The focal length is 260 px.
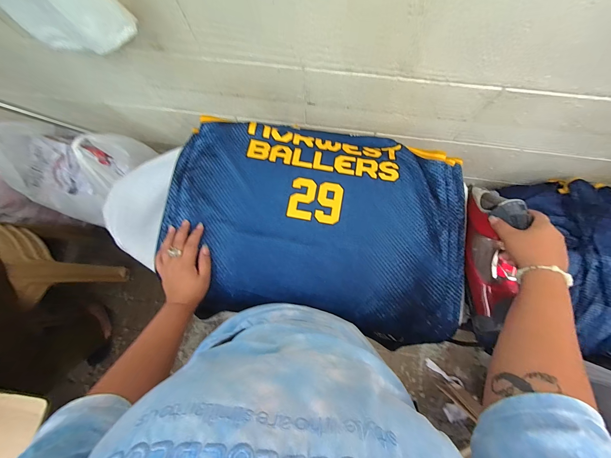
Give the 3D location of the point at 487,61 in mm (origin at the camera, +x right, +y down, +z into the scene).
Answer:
(330, -304, 465)

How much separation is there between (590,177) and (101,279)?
5.950 ft

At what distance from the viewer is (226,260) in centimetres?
50.0

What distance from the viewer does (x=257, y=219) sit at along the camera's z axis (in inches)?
20.14

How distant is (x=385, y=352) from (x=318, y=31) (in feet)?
3.86

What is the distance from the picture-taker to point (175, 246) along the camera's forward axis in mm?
481

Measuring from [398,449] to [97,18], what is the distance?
2.186 feet

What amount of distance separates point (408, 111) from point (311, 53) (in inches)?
10.74

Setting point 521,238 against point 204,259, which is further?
point 204,259

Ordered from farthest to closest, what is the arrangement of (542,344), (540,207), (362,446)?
(540,207) → (542,344) → (362,446)

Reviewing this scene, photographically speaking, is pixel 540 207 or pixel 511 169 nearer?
pixel 540 207

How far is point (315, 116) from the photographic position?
0.69m

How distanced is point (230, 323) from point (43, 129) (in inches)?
38.84

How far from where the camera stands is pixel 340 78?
21.52 inches

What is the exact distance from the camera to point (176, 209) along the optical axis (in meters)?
0.52

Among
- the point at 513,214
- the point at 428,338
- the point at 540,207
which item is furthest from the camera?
the point at 540,207

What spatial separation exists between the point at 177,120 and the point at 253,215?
0.53 meters

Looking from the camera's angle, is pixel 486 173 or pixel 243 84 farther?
pixel 486 173

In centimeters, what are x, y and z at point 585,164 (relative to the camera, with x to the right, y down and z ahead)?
(81.8, -18.8, 75.1)

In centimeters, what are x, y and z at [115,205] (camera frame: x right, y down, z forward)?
(-45.9, -5.6, 62.0)

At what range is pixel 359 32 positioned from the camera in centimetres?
44.2

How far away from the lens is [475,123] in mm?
629

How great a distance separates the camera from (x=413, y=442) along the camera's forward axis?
17.1 cm
